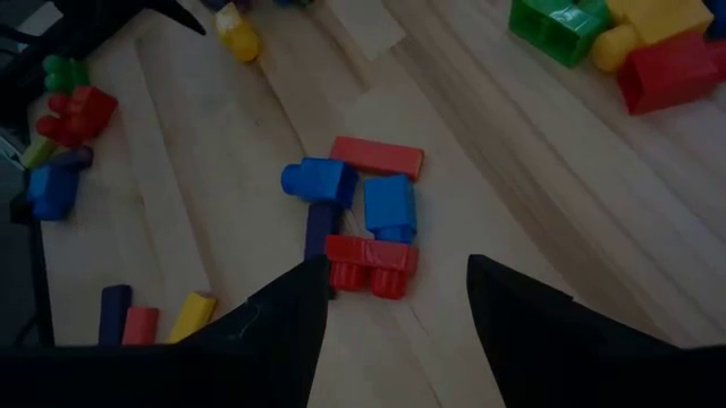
Counting pixel rows from the top of the image, which of the red block @ x=377, y=158 or the long yellow block @ x=197, y=309 has the lower row index?
Options: the long yellow block | the red block
Answer: the red block
If the red block @ x=377, y=158 tows the long yellow block @ x=197, y=309 behind it, which way is the pair heading in the image, left or right?
Options: left | right
Answer: right
Would a robot be mistaken if it reported that the red block @ x=377, y=158 appears left of the long yellow block @ x=197, y=309 in the camera image?
Options: no | yes
Answer: yes
